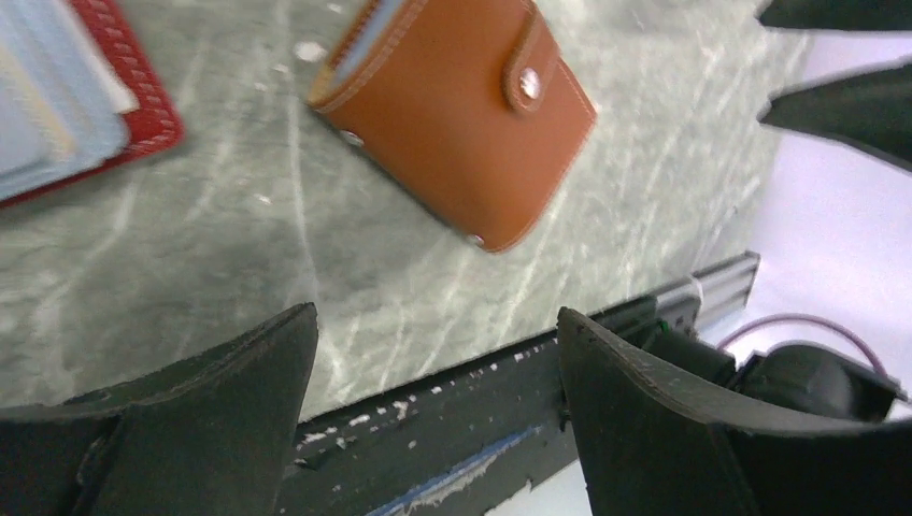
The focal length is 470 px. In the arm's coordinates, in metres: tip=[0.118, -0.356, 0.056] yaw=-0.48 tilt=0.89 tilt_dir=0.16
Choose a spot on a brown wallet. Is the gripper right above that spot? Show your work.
Brown wallet: pixel (447, 90)
Going straight down, the gripper lands at: (361, 274)
Gap right in the image ~ 0.021 m
Gap up in the image ~ 0.066 m
Image right, in the arm's axes = (cos(yaw), sin(yaw)) = (cos(-0.48), sin(-0.48)) = (0.887, -0.462)
Image up, in the arm's axes = (-sin(yaw), cos(yaw)) = (0.462, 0.887)
Move = gap right * image right + gap up * image up = 0.021 * (0.887, -0.462) + 0.066 * (0.462, 0.887) = (0.049, 0.049) m
New position = tip + move = (0.118, -0.356) + (0.049, 0.049) = (0.167, -0.307) m
Distance to move = sqrt(0.049**2 + 0.049**2) = 0.069 m
Lined up (within 0.02 m)? 0.069 >= 0.02, so no
